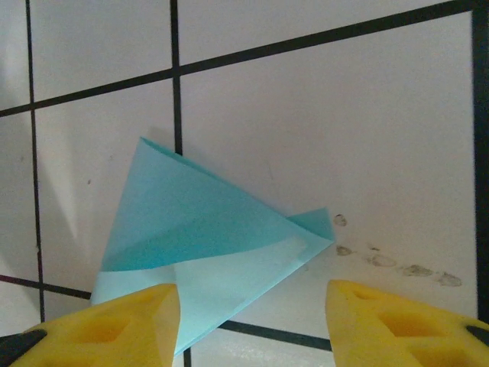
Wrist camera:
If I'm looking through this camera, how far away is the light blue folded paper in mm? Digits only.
122
